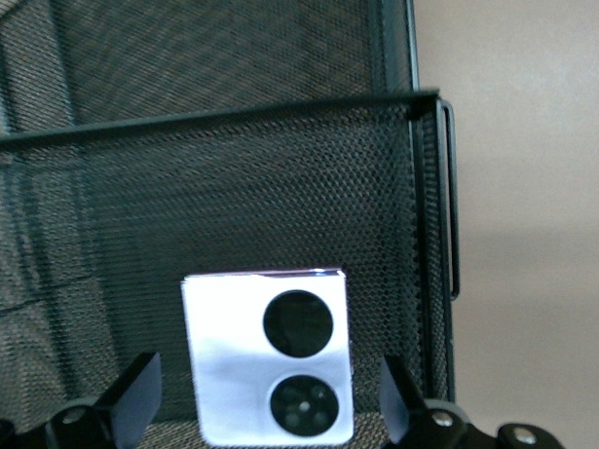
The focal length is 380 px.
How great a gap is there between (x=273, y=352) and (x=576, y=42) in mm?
306

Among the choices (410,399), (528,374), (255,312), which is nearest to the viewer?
(410,399)

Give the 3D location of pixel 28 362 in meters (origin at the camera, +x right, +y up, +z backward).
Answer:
(-0.171, -0.087, -0.234)

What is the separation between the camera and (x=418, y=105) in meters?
0.148

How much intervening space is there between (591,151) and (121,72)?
368 millimetres

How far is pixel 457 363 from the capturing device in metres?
0.317

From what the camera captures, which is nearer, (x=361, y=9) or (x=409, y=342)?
(x=409, y=342)

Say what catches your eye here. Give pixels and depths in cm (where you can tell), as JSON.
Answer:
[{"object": "black mesh basket", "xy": [229, 168]}, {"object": "lilac-white folded phone", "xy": [268, 366], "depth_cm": 17.2}]

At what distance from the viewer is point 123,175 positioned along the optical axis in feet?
1.004

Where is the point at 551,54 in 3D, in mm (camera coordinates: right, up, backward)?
(186, 126, -277)

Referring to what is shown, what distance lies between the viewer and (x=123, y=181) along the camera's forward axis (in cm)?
30.7

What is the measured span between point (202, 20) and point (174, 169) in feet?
0.377

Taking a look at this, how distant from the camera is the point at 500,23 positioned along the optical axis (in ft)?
0.906

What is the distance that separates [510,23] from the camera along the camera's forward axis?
0.276 meters

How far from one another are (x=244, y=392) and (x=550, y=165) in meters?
0.277

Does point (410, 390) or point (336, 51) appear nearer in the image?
point (410, 390)

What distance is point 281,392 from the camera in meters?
0.173

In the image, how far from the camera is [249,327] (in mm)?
171
